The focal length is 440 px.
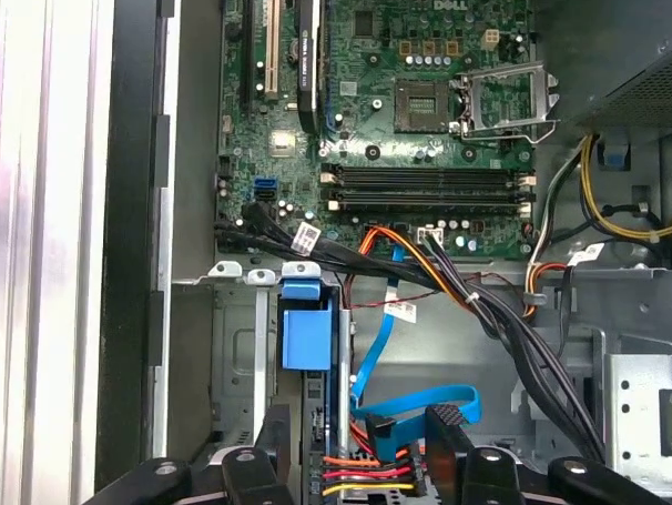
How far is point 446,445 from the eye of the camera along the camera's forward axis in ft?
0.408

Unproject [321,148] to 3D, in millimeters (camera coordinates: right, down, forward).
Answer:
(-12, -81, 343)

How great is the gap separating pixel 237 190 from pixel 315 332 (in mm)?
179

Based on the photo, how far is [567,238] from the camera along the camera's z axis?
0.347 meters

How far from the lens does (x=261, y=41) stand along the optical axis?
13.54 inches

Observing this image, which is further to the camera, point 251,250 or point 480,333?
point 480,333

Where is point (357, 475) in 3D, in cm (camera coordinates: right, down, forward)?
(1.0, 9.9, 19.4)

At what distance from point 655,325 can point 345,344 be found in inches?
5.87

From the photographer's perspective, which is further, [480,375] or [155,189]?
[480,375]

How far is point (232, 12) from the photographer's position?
0.348 meters

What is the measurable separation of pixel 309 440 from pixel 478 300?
0.145 m

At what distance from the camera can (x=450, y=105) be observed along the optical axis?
1.131 ft

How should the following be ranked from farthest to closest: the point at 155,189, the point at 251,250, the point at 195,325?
the point at 251,250
the point at 195,325
the point at 155,189

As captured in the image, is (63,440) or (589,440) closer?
(589,440)

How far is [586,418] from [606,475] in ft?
0.477

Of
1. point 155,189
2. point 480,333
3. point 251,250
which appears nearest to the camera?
point 155,189

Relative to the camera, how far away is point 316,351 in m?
0.196

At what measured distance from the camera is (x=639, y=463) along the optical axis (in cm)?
18.8

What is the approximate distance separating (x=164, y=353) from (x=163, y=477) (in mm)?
94

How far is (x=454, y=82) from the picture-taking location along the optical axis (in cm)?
34.5

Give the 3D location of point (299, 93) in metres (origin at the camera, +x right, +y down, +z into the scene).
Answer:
(-0.023, -0.100, 0.277)

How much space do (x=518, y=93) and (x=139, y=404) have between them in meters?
0.336

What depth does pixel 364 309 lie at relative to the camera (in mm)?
353
